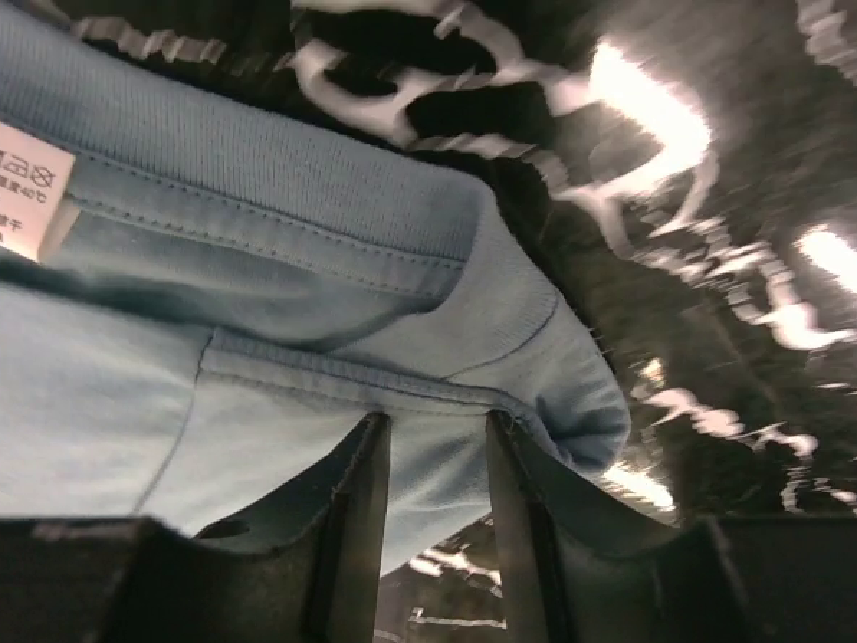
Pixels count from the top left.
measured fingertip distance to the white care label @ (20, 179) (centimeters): 10
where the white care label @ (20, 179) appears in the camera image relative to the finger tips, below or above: above
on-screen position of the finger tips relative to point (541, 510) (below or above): above
